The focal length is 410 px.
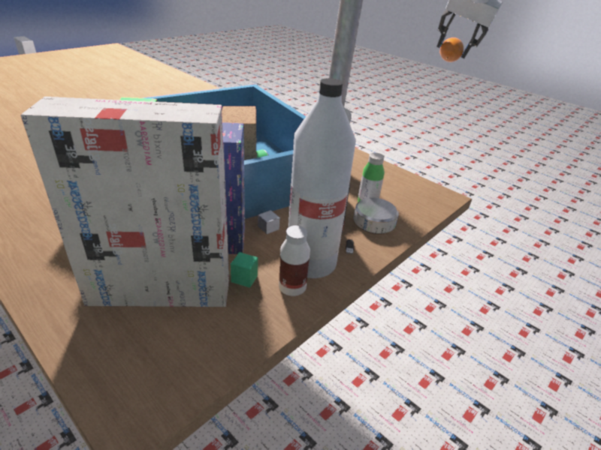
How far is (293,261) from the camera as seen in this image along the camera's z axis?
61.2 centimetres

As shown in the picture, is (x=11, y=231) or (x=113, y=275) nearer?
(x=113, y=275)

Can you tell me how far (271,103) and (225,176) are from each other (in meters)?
0.476

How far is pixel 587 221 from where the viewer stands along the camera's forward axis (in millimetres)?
2383

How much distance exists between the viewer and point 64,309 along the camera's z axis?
1.969ft

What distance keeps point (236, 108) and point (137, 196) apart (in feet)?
1.407

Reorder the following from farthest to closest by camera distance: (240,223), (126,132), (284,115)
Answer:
1. (284,115)
2. (240,223)
3. (126,132)

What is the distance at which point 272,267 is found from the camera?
70.5 cm

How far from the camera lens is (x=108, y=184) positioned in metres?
0.492

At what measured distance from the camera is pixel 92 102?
479mm

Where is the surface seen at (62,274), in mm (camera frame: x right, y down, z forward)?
(-376, 79, 656)

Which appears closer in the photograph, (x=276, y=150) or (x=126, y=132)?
(x=126, y=132)

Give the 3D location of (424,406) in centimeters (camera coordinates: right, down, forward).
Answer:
(41.2, 60.1, 137.3)

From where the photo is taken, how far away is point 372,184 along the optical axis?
33.17 inches

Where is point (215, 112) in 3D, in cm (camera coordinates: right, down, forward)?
(-9.8, -13.1, 48.2)

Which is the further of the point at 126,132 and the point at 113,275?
the point at 113,275

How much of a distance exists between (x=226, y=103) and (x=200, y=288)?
0.639 m

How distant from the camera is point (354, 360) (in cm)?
150.0

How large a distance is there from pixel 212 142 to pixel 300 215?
204 mm

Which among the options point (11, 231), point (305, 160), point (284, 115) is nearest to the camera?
point (305, 160)

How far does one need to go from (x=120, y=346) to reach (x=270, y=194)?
38.8 centimetres

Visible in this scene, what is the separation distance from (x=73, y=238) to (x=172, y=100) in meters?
0.568

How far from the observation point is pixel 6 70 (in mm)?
1431
